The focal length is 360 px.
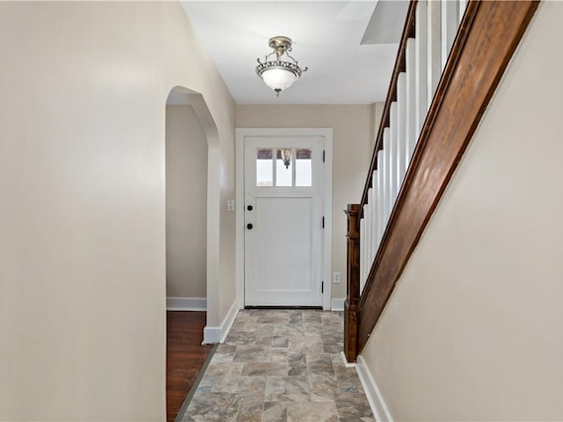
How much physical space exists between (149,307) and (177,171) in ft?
8.14

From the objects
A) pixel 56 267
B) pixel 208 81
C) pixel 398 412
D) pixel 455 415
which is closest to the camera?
pixel 56 267

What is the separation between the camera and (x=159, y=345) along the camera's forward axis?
1.60 m

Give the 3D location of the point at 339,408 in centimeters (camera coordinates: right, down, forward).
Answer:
(32, 110, 199)

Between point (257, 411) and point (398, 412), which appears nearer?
point (398, 412)

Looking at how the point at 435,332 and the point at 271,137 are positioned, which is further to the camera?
the point at 271,137

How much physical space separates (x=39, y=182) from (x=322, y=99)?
3.10 m

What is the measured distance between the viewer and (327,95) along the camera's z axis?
3.42m

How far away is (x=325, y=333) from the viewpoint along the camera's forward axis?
3109mm

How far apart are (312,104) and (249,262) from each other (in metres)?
1.79

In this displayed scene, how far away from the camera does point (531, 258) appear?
729 millimetres

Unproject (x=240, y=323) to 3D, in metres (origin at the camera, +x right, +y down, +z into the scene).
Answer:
(-0.39, 1.06, 3.36)

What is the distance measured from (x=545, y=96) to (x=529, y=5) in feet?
0.67

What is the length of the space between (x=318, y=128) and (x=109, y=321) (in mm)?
3023

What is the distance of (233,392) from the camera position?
215cm

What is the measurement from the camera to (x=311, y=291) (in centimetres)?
383

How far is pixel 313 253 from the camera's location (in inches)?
150

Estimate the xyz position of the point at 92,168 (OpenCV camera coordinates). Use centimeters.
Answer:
(-54, -12, 102)

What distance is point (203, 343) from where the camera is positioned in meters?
2.89

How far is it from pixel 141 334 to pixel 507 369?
1225mm

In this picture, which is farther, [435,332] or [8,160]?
[435,332]

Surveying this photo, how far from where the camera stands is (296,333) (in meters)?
3.11

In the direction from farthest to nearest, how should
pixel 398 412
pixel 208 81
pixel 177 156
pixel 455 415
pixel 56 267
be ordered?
pixel 177 156, pixel 208 81, pixel 398 412, pixel 455 415, pixel 56 267
